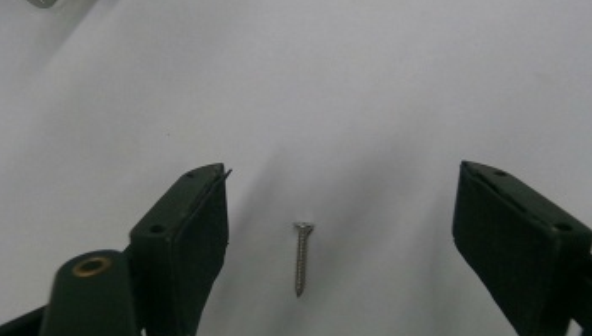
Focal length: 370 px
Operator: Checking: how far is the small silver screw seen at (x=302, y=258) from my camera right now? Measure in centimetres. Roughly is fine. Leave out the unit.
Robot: 12
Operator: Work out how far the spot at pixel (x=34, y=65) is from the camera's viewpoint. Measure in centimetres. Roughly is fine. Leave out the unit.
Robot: 13
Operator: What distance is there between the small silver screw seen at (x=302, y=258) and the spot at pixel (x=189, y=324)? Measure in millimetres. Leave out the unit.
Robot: 59
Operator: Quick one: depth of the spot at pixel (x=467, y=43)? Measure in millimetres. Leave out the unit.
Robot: 129
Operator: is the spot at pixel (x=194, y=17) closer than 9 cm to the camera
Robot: Nope.
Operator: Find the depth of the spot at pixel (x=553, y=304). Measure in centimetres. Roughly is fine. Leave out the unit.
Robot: 7
